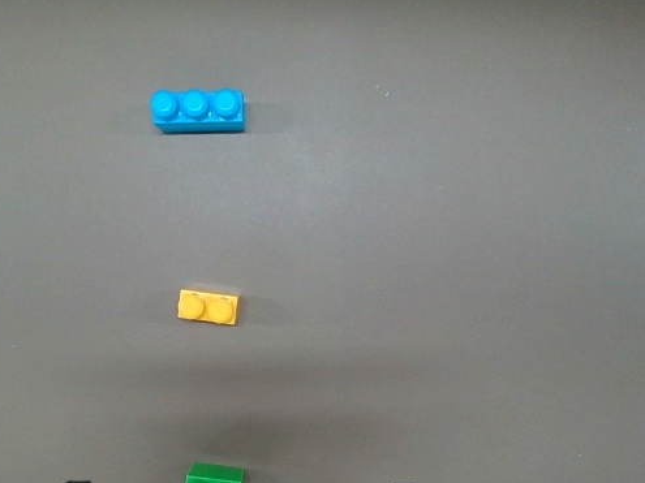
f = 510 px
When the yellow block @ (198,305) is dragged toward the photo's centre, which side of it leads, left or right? right
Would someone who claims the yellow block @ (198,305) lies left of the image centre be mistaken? no
